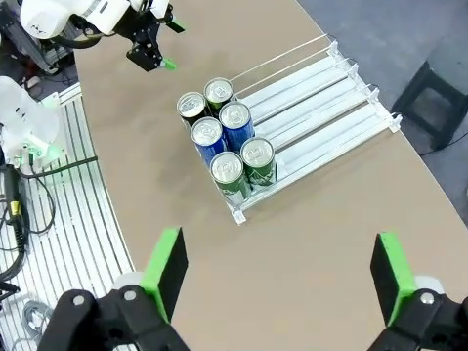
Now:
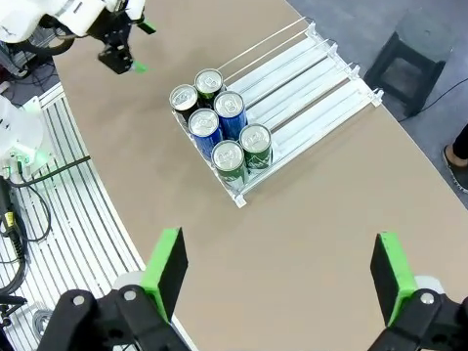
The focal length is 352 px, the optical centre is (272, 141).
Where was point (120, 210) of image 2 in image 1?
[119, 212]
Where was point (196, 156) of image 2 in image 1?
[201, 166]
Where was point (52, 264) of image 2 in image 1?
[50, 258]
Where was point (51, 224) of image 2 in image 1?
[54, 218]
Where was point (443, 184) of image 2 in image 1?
[457, 220]
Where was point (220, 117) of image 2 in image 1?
[224, 128]
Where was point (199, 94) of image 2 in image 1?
[208, 103]
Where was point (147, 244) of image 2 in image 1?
[142, 250]
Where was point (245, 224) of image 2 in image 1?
[242, 241]
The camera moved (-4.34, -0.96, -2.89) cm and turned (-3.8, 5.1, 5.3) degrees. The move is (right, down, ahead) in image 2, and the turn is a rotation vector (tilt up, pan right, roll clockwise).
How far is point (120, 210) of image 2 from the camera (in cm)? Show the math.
Same point in image 1: (119, 212)
Lens distortion: too large to triangulate
Depth ≈ 66.1 cm
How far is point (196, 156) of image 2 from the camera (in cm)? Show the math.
Same point in image 1: (201, 166)
Lens distortion: small
Corrected for the turn = (201, 166) rotated by (3.8, -5.1, -5.3) degrees = (170, 151)
Disparity in x = 170 - 196 = -26 px
Pixels from centre = 170 - 272 = -102 px
Depth = (focal length × move right - pixels from centre × move ahead) / disparity = (352 × (-4.34) - (-102) × (-2.89)) / (-26) = (-1527.68 - 294.78) / (-26) = -1822.46 / (-26) = 70.1 cm
